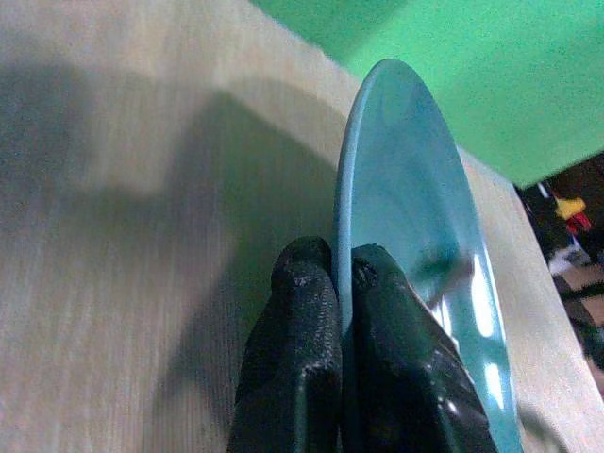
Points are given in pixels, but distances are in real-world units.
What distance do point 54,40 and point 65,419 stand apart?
5.00 inches

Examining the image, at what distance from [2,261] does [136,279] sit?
0.04 m

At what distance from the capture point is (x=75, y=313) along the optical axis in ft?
0.36

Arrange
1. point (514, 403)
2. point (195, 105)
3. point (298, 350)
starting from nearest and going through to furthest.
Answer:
1. point (298, 350)
2. point (195, 105)
3. point (514, 403)

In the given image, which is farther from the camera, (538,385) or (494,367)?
(538,385)

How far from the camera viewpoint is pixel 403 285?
0.07m

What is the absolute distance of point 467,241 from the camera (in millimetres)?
235

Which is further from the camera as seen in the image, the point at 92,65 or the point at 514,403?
the point at 514,403

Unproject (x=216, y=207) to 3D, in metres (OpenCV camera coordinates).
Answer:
(-0.037, -0.008, 0.159)

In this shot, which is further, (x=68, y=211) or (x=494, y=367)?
(x=494, y=367)

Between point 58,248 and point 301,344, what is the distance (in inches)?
3.53

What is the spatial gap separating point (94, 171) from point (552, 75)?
1.233 ft

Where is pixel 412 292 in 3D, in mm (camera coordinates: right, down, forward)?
(20, 12, 74)

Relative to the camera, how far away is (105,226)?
12.5 cm

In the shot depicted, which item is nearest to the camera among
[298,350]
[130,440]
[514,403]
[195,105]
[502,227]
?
[298,350]

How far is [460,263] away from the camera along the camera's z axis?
22.9cm

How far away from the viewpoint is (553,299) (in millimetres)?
437

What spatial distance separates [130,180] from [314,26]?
0.20 metres

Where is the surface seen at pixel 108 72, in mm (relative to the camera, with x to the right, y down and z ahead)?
(-77, -60, 148)

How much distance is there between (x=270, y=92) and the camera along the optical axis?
21.6cm

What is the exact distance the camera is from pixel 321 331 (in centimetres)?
6.3

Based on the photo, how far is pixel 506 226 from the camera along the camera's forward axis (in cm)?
41.7

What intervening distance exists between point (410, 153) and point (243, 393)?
173 millimetres
